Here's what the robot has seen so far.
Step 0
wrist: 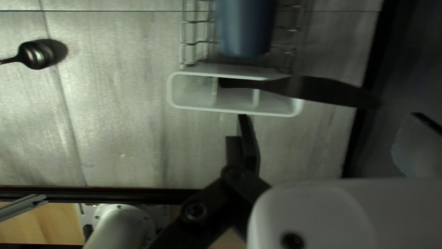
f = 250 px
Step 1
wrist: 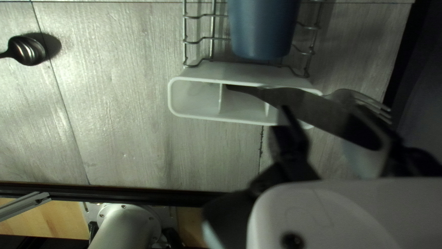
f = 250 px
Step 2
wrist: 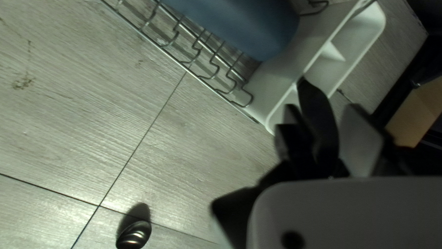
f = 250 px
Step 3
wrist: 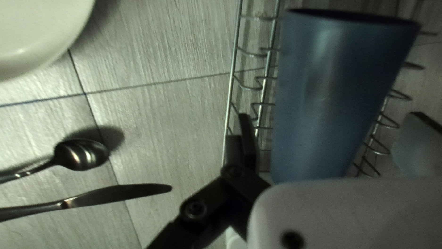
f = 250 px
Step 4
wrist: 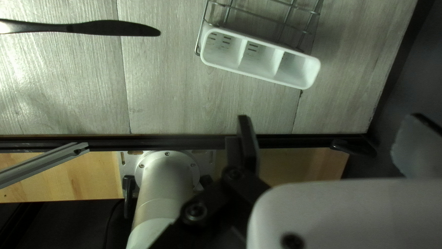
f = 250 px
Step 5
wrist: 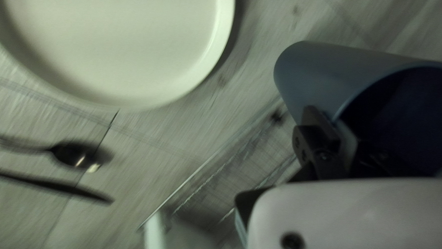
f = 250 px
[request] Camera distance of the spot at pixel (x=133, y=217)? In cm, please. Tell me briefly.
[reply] Depth: 43.0 cm.
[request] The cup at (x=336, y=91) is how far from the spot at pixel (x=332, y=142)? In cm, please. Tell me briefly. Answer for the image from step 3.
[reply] Straight line: 4.1 cm.
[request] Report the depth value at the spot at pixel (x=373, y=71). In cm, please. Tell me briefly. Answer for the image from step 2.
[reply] That's 40.1 cm.
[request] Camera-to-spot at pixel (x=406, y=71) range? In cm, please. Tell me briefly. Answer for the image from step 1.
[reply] Estimated at 33.2 cm.
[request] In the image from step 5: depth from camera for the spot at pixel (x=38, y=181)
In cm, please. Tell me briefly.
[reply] I'd estimate 35.3 cm.
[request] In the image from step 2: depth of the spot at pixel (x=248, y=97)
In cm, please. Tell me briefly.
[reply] The spot at pixel (x=248, y=97) sits about 29.4 cm away.
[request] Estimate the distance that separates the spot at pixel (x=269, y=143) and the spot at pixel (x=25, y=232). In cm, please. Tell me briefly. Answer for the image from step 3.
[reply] Roughly 31.9 cm in a straight line.
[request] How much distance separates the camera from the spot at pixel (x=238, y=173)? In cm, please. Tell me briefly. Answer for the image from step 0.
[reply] I'd estimate 10.9 cm.
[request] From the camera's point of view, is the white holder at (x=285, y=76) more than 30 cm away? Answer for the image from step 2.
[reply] No
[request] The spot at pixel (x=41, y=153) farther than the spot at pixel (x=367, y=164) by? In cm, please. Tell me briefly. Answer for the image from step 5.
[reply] The gap is 21.7 cm.
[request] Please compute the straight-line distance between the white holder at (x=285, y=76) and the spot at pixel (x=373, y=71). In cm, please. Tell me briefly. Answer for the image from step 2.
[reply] Somewhere around 23.4 cm.
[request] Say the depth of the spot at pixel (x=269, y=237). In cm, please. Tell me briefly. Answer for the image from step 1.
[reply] That's 7.0 cm.
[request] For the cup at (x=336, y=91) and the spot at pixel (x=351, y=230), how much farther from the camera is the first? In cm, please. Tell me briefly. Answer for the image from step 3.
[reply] It's 9.8 cm deeper.
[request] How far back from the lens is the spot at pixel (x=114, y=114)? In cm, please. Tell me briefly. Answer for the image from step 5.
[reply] Close to 33.9 cm.
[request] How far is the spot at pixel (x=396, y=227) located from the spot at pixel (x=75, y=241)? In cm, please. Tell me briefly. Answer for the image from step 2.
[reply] Approximately 36.9 cm.
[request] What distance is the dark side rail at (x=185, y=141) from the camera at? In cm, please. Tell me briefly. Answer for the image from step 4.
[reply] 48.0 cm or so.
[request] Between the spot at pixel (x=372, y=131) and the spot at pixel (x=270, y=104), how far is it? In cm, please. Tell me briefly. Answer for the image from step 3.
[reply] Around 12.7 cm.
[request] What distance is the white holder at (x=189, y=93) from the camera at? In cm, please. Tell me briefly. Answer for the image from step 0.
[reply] 32.0 cm or so.
